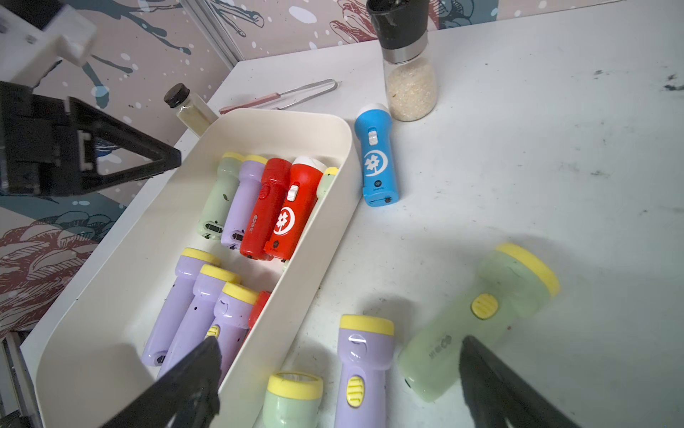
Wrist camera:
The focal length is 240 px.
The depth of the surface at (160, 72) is 56 cm.
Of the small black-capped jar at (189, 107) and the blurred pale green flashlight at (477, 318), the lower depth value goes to the blurred pale green flashlight.
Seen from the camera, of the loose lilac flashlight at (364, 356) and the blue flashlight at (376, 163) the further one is the blue flashlight.
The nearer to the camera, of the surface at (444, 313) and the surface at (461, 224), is the surface at (444, 313).
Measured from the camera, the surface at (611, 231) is 19 cm away.
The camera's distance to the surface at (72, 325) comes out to 28 cm.
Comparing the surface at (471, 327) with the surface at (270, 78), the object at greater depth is the surface at (270, 78).
